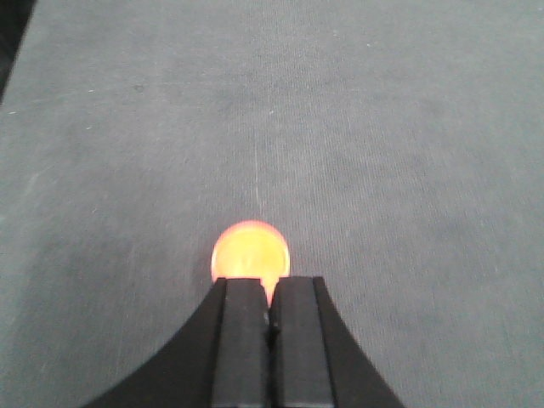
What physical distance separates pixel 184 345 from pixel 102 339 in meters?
0.249

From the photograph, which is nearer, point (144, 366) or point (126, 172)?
point (144, 366)

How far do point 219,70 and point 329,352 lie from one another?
0.372 metres

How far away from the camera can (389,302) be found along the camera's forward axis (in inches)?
12.22

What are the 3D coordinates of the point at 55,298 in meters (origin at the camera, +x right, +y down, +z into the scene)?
(-0.152, 0.084, 0.312)

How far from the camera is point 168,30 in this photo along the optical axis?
1.462ft

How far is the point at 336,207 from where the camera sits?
1.136 ft

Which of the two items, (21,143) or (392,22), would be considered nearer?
(21,143)

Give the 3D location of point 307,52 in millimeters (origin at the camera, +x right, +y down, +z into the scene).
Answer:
(46, -136, 430)

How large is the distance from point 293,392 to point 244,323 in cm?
2.2

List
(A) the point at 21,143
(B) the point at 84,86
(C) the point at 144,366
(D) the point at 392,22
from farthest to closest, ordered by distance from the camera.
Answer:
1. (D) the point at 392,22
2. (B) the point at 84,86
3. (A) the point at 21,143
4. (C) the point at 144,366

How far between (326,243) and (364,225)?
3.5 cm

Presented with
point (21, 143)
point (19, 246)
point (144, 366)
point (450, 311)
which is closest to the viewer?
point (144, 366)

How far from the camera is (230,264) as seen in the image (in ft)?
0.832

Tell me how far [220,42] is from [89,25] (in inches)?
5.59

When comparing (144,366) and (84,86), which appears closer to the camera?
(144,366)

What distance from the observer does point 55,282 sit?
0.318 m

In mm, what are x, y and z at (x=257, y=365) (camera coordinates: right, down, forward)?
(-1, 34, 80)

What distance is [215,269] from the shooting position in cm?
25.6

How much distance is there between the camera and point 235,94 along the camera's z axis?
1.324 ft

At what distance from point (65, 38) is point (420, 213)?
15.35 inches

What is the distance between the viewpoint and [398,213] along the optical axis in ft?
1.129

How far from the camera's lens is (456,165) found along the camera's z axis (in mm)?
366
